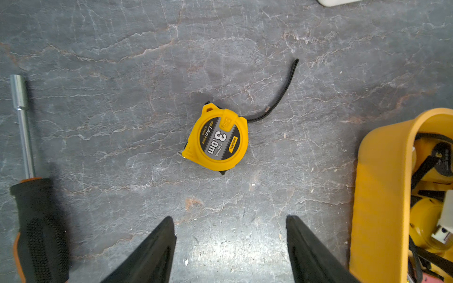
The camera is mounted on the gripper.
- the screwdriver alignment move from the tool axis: Left: 160 millimetres, down: 43 millimetres.
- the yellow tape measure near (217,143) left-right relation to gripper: Left.
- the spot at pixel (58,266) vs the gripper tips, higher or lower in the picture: Lower.
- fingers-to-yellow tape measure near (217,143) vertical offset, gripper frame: Up: 13 millimetres.
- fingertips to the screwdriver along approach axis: 26 millimetres.
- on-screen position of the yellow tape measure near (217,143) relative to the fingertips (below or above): Above.
